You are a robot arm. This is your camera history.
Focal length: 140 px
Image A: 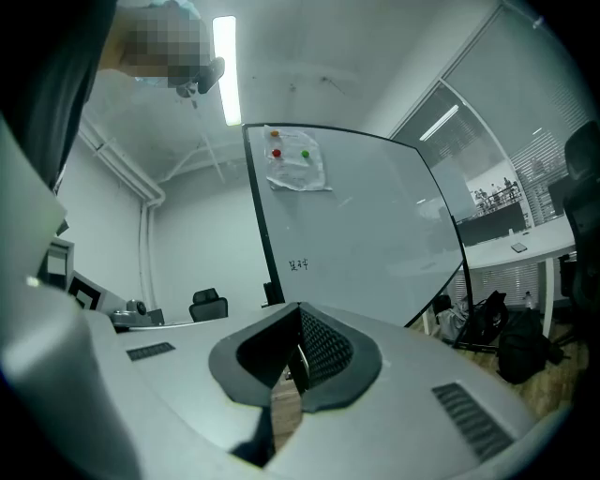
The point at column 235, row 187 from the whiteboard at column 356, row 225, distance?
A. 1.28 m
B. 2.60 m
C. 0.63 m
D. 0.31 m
B
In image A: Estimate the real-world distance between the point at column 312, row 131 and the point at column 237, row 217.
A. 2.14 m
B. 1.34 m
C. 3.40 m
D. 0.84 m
A
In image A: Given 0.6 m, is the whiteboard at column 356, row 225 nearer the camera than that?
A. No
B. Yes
B
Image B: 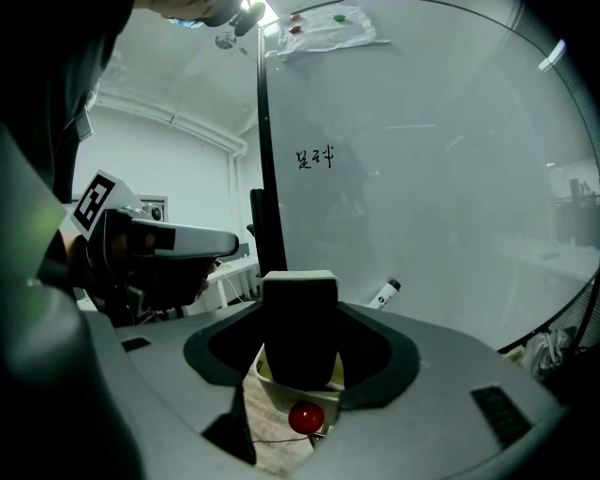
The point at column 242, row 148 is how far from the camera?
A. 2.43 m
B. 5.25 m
A
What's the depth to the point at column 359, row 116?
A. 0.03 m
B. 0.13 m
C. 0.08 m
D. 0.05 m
B
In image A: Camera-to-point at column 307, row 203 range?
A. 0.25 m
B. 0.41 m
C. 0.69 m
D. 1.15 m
B
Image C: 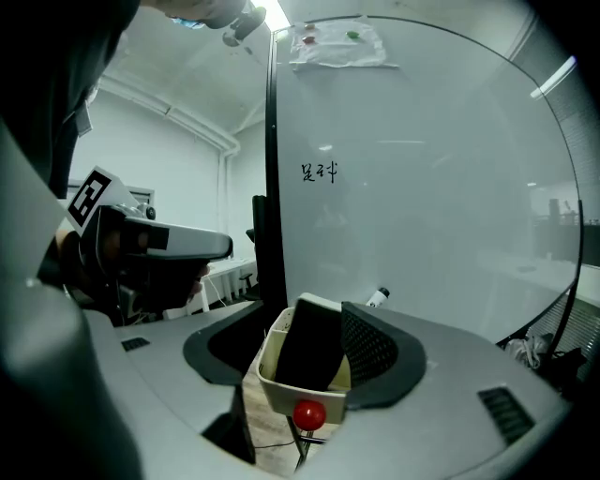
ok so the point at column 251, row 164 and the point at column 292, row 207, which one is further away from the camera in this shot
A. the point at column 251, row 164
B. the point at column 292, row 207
A
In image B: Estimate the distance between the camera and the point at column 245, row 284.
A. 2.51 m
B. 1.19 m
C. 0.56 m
A
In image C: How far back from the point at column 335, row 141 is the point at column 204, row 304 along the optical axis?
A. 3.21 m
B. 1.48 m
B
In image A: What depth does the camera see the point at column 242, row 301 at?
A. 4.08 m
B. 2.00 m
B
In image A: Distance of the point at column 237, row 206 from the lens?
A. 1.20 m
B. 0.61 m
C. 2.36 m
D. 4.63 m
C
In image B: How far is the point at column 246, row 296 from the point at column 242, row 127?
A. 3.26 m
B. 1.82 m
A
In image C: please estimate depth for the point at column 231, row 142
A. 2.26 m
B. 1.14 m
A
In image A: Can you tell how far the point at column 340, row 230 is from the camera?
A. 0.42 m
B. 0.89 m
A
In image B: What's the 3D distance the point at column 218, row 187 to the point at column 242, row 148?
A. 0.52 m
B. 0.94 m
B
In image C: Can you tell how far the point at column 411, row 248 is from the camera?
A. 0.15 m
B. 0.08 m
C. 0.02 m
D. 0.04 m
A
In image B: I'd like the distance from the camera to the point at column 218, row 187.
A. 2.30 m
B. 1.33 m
A
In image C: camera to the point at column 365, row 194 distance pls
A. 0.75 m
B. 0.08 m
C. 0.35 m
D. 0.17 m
D
